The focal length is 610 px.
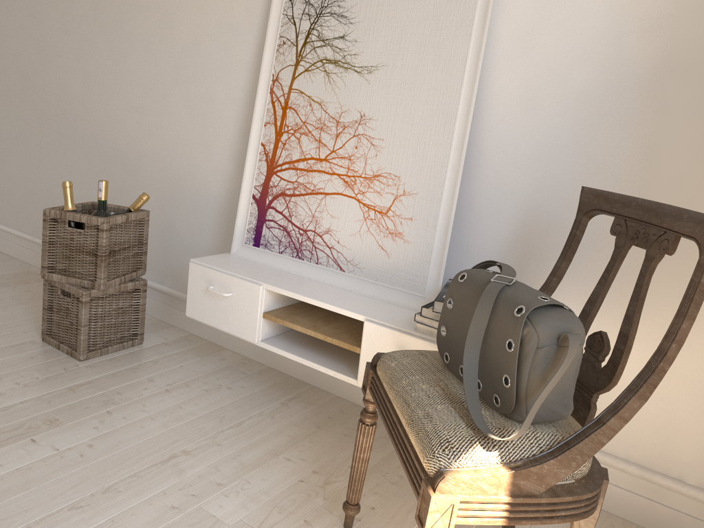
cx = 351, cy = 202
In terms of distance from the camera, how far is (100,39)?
2.90m

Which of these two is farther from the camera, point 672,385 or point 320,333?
point 320,333

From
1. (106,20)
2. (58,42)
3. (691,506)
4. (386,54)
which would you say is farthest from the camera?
(58,42)

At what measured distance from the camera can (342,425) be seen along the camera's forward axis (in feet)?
6.49

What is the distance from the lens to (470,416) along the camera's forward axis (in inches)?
43.3

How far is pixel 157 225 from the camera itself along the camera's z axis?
273cm

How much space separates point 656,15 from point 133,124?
85.7 inches

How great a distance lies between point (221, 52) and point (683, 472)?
2091mm

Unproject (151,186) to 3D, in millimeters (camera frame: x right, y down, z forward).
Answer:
(-906, -74, 2742)

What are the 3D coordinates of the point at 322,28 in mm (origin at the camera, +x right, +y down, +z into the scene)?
(-100, -596, 2074)

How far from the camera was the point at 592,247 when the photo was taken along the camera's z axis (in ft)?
5.47

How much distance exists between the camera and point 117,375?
2163mm

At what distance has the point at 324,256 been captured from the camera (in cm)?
202

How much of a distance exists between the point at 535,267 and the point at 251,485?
990mm

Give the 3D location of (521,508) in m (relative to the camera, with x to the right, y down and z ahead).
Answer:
(0.28, 0.50, 1.00)

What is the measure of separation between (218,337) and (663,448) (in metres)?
1.66

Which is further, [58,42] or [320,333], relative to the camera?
[58,42]

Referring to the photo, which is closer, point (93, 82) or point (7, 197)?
point (93, 82)

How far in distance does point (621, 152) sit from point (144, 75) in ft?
6.68

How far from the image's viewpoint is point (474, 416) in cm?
106

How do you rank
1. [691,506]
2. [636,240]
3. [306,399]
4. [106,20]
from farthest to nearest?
[106,20] → [306,399] → [691,506] → [636,240]

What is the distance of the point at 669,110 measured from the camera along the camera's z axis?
1543 mm

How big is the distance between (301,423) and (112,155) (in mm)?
1652
